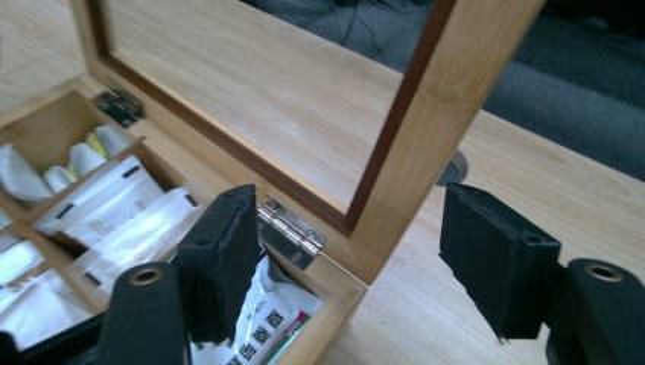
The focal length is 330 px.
How far apart are the hinge located at (289, 231) and the spot at pixel (43, 61) in real space, point to point, in inches? Round it.
14 inches.
If you measured straight from the spot at pixel (434, 228) to the spot at pixel (428, 60) with a ruler, what would you get, in inches? Round it.
7 inches.
Is the distance from the camera to the spot at pixel (250, 174) greater than the distance to the spot at pixel (434, 228)?
No.
How far is the spot at pixel (333, 314) from the spot at pixel (250, 174), in inches? Round it.
3 inches.
At what distance from the camera does the hinge located at (289, 231) appear, in inches? Round it.
6 inches.
From where this photo was taken, how far away is the spot at pixel (43, 61), in inches? Round it.
13 inches.
How far from the camera would you say the spot at pixel (428, 60) is, in inches? Round it.
4 inches.
